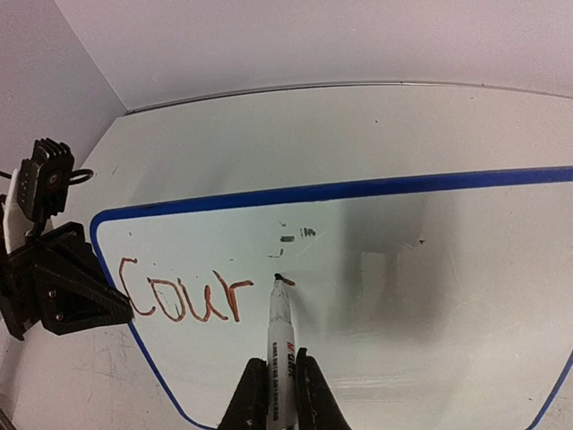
Relative to the camera, the reddish handwritten letters at 183,300 sit at a depth of 167 mm.
The scene depth at the white marker pen at 281,331 is 103 mm.
The distance from the surface at 494,21 to the reddish handwritten letters at 183,300 is 556 mm.
The surface at 326,115 lies at roughly 469 mm from the camera.
The surface at 128,61 has a depth from the camera of 619 mm.
The z-distance from the camera to the surface at 393,399 is 160 mm.
